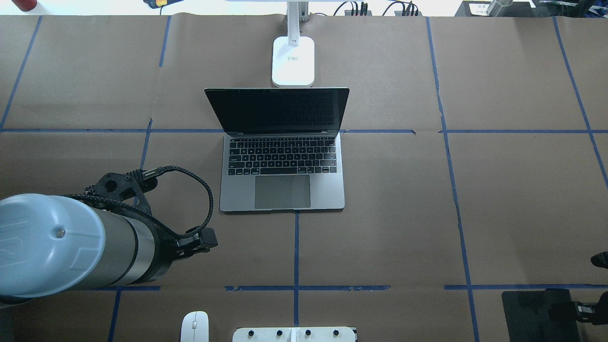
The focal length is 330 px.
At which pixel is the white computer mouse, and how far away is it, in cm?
(195, 324), 70.7 cm
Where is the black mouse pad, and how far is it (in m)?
(547, 315), 0.738 m
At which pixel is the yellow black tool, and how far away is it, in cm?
(155, 4), 119.0 cm
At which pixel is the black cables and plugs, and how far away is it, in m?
(409, 9), 1.135 m
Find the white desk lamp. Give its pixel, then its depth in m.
(293, 55), 0.961 m
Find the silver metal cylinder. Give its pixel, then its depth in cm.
(495, 6), 107.7 cm
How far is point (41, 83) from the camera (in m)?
0.938
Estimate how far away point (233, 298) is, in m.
0.744
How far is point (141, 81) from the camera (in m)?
0.944
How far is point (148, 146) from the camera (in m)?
0.876
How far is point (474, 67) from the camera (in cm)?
97.6
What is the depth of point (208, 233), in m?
0.483
